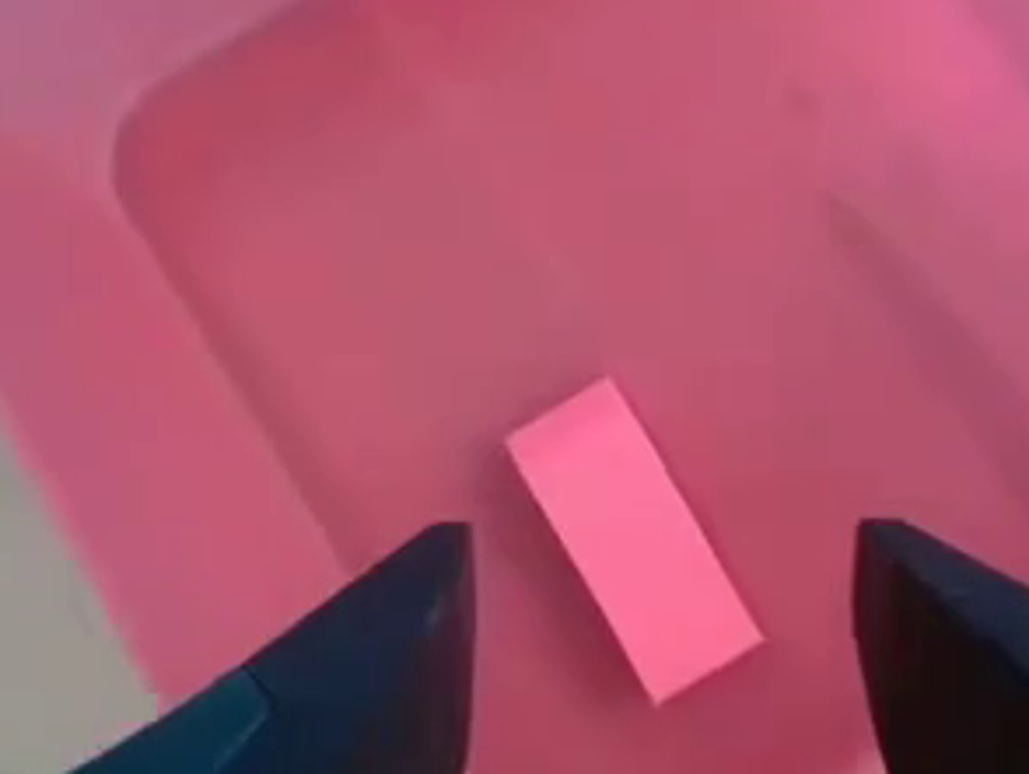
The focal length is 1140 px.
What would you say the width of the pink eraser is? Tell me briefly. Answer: 2.0 cm, roughly.
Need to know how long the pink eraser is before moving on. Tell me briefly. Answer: 5.0 cm or so.
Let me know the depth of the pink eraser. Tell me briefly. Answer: Roughly 19.0 cm.
